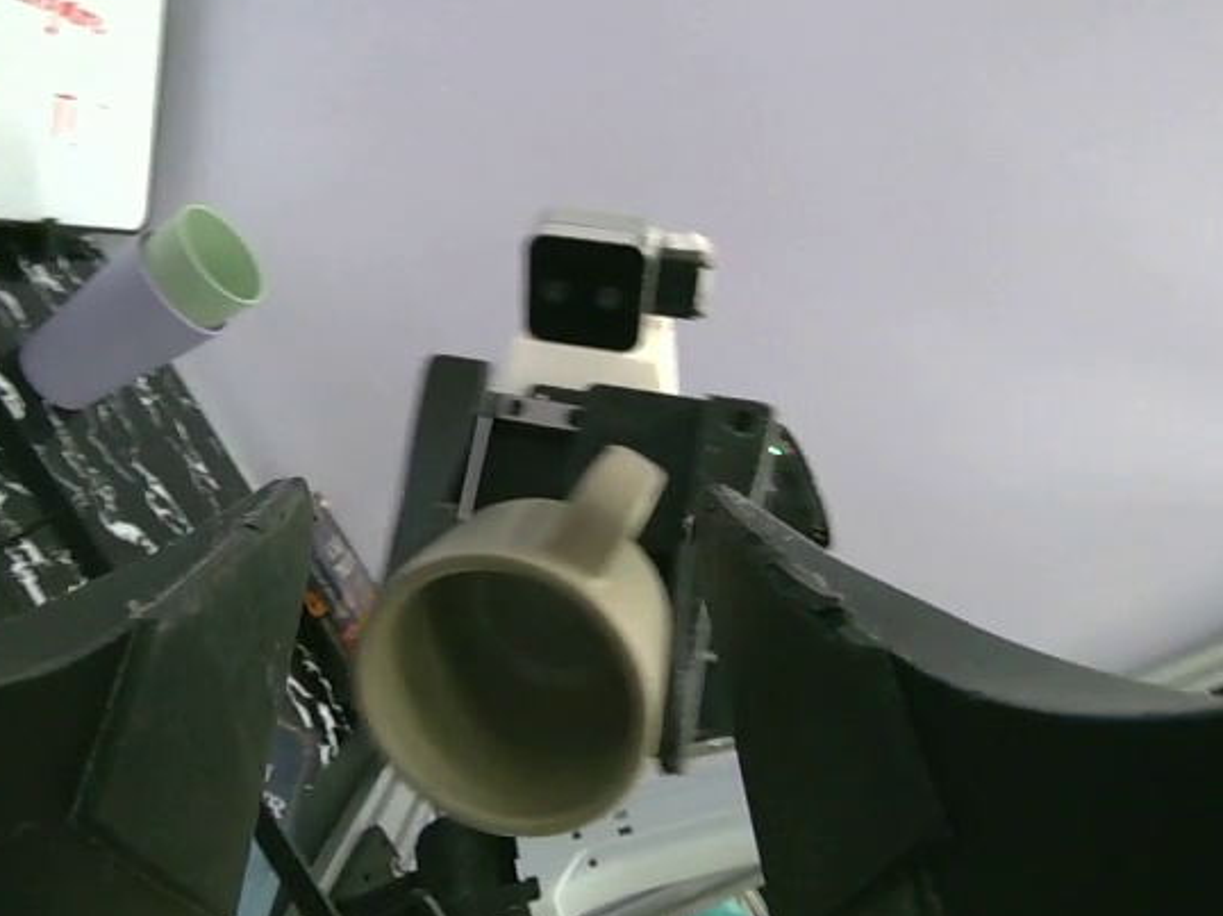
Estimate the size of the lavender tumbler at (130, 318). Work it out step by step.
Actual size ≈ 17.6 cm
Opposite edges: (32, 386), (242, 242)
Apparent size = √((242 - 32)² + (386 - 242)²) = 255 px
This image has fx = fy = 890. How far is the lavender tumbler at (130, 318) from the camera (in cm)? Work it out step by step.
Depth = focal length × actual size / apparent size = 890 × 17.6 / 255 = 61.4 cm
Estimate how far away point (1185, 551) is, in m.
0.759
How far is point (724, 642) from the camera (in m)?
0.130
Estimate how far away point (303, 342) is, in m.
0.868
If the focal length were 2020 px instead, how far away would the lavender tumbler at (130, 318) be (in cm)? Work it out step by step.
Depth = focal length × actual size / apparent size = 2020 × 17.6 / 255 = 139.4 cm
